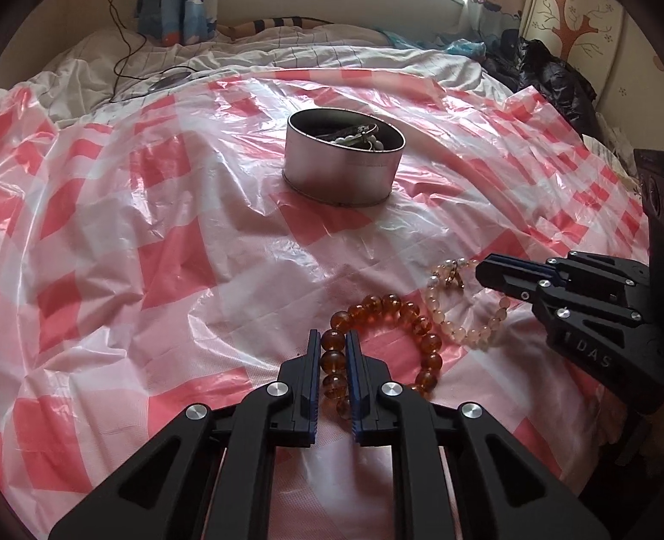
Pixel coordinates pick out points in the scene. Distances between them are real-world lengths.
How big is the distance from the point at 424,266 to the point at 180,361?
0.157 m

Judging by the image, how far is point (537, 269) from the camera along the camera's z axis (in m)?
0.126

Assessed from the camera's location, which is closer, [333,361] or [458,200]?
[333,361]

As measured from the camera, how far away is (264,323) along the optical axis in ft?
0.439

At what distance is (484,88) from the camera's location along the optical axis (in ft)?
2.032

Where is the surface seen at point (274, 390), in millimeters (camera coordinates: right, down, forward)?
(-18, 38, 76)

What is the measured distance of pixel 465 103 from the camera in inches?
17.83

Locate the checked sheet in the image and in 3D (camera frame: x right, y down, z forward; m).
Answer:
[182, 258], at (-0.096, -0.007, 0.150)

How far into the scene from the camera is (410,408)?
67 millimetres

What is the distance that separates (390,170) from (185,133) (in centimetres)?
19.3

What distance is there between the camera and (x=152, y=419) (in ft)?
0.276

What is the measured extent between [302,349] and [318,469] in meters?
0.061

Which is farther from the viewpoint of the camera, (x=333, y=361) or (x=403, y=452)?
(x=333, y=361)

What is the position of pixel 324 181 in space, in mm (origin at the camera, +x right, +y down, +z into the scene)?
(-5, -63, 182)

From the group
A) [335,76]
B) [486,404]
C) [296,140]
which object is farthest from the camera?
[335,76]

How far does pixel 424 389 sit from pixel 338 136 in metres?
0.206

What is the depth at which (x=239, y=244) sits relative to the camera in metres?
0.159

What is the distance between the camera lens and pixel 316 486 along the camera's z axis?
0.244 feet

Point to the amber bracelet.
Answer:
(421, 335)
